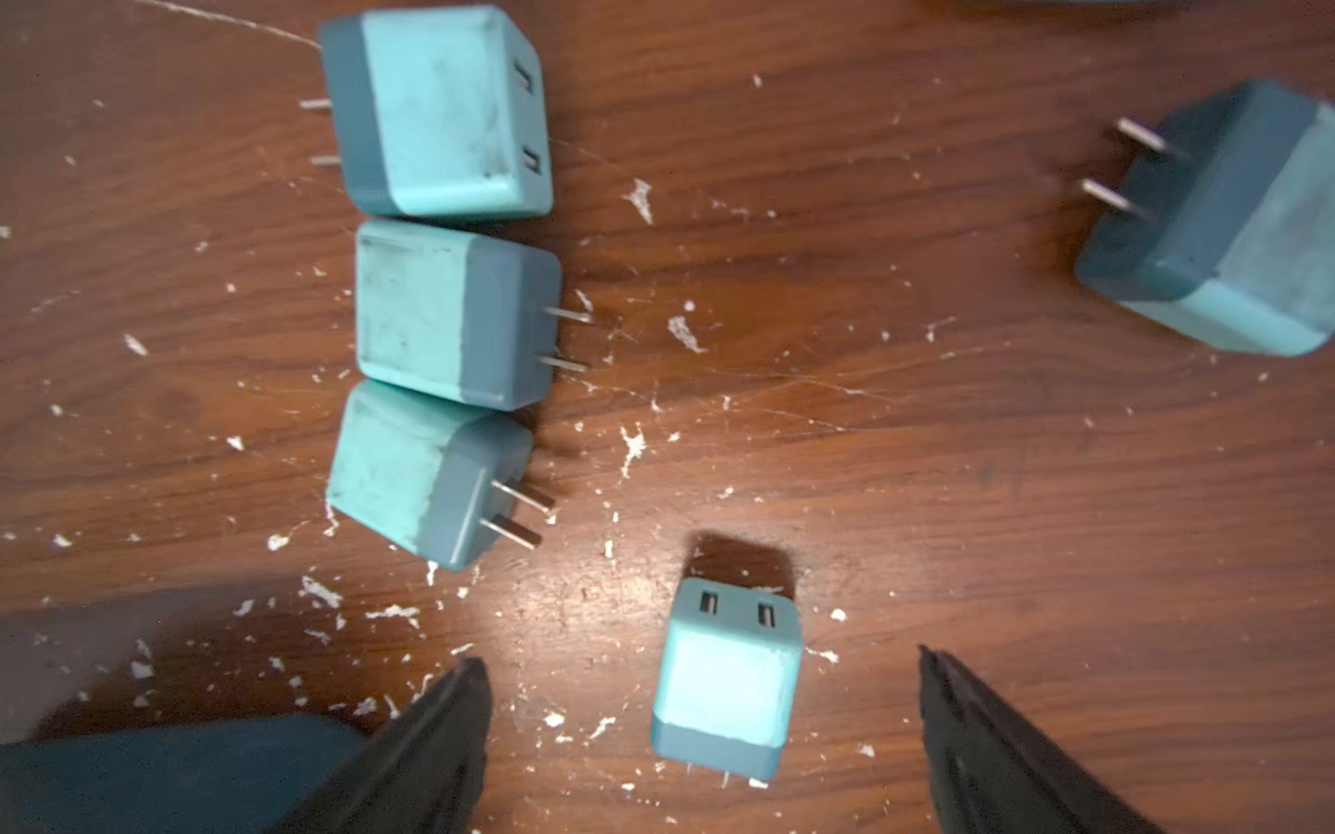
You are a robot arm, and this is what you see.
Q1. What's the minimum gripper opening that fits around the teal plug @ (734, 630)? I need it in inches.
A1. 1.5 in

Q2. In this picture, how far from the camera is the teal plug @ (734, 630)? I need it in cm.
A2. 13.6 cm

